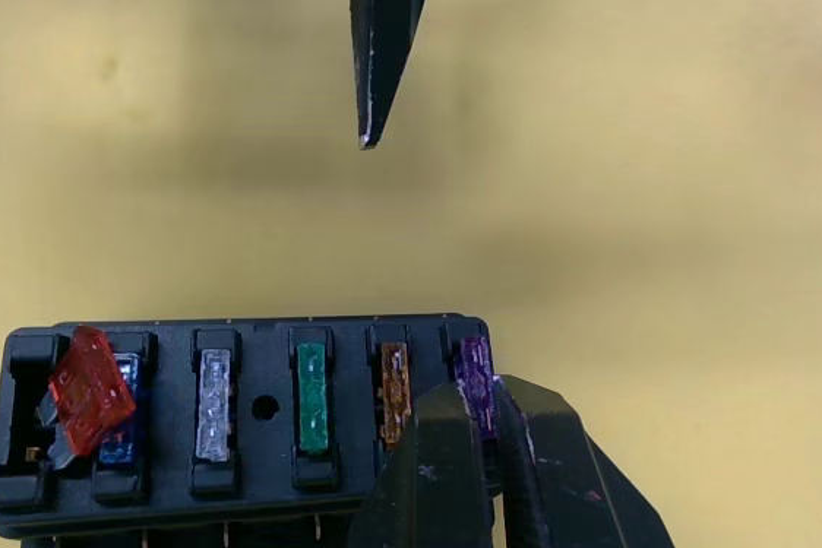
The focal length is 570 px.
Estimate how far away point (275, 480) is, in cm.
10.4
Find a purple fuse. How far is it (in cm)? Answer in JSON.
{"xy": [474, 360], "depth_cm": 11.8}
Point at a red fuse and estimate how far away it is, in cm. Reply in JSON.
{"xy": [89, 393], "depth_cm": 9.3}
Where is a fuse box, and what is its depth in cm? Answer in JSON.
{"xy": [259, 436], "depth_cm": 10.6}
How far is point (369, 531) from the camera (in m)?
0.07
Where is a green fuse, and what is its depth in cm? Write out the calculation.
Position in the image: (310, 355)
Endpoints: (310, 343), (314, 453)
Apparent size = √((314 - 310)² + (453 - 343)²) = 110 px
Physical size ≈ 2.1 cm
Distance = focal length · physical size / apparent size = 570 · 2.1 / 110 = 10.9 cm
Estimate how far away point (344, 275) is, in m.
0.14
